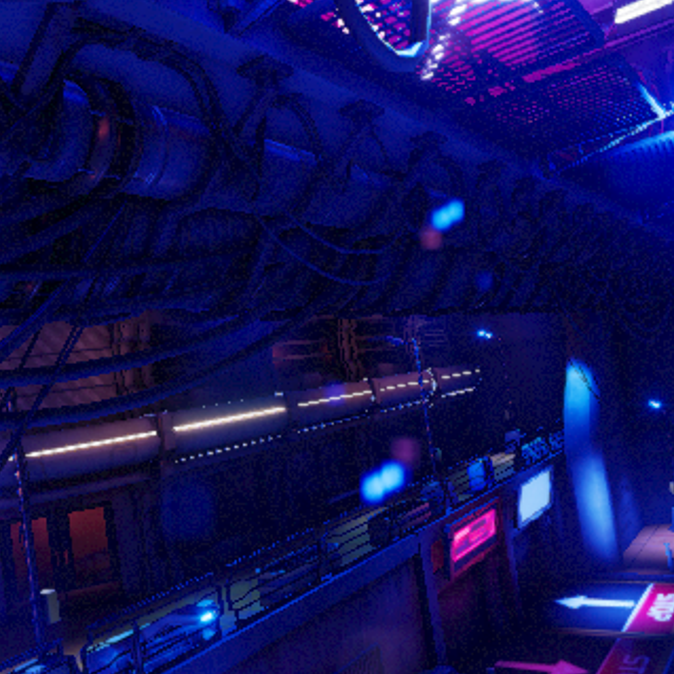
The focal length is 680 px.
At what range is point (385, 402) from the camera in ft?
91.3

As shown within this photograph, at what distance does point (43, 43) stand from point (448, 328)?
3151 cm

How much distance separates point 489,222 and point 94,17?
26.4ft

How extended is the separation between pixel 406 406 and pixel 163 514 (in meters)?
12.7

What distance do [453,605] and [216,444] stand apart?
8.93 m

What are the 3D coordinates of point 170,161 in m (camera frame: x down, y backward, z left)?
(-1.64, -6.53, 1.51)

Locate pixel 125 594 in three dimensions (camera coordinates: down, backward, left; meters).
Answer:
(6.88, -19.02, 5.49)

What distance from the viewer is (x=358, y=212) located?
29.5ft

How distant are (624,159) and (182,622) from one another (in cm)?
1085

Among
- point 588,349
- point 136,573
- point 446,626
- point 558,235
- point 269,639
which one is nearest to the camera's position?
point 269,639

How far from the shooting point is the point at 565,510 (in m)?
28.2

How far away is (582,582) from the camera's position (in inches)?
1017

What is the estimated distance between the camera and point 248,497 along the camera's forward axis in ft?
74.9

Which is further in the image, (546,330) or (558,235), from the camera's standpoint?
(546,330)

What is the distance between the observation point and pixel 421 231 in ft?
33.8

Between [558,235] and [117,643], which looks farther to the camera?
[558,235]

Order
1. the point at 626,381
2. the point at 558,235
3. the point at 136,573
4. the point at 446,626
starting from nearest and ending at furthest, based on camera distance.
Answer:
the point at 558,235 < the point at 136,573 < the point at 446,626 < the point at 626,381

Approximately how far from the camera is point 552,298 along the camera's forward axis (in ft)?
53.7

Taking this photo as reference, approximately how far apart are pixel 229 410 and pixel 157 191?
1491 centimetres

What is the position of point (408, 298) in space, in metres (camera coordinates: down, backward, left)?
(-0.70, -12.28, -1.38)

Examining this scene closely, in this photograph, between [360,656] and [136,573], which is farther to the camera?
[136,573]

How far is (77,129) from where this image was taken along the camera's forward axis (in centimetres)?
578

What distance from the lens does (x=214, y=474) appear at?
21.7 metres
